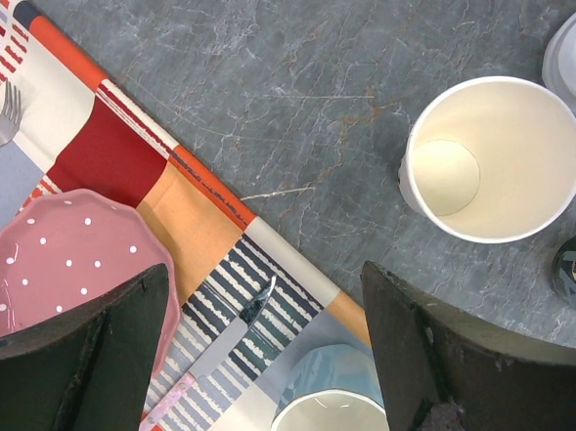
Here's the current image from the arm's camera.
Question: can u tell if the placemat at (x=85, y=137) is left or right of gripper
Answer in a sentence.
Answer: The lateral correction needed for the placemat is to the left.

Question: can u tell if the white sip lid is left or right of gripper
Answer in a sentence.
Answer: The lateral correction needed for the white sip lid is to the right.

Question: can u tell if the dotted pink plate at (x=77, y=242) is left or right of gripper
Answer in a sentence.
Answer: The lateral correction needed for the dotted pink plate is to the left.

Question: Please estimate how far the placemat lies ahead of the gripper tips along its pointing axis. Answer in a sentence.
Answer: Along the gripper's pointing direction, the placemat lies ahead of the fingertips by 21 cm.

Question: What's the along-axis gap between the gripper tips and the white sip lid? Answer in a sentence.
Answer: The forward distance from the fingertips along the approach axis to the white sip lid is 19 cm.

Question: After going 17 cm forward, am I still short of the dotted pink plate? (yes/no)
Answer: No.

